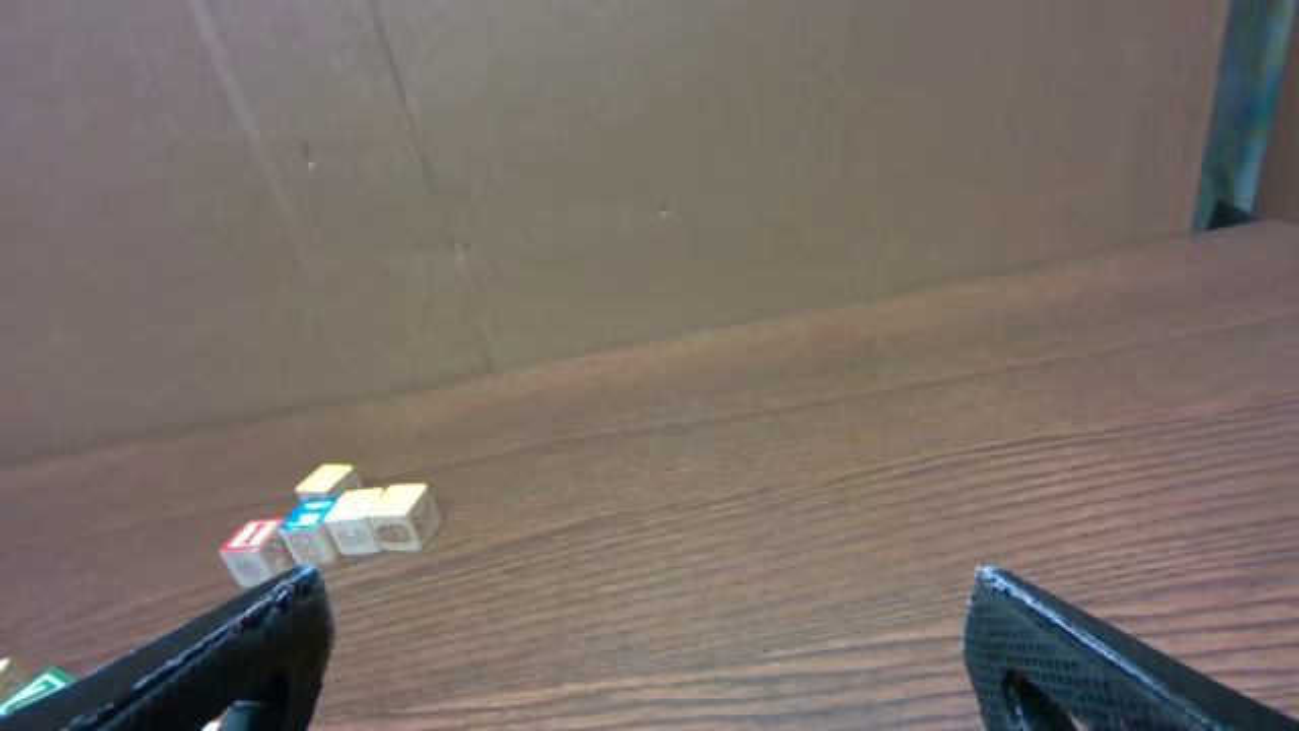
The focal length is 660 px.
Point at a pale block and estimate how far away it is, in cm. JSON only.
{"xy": [402, 518], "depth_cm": 40.9}
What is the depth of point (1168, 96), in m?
0.548
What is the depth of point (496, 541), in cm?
41.3
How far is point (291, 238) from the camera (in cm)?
59.5
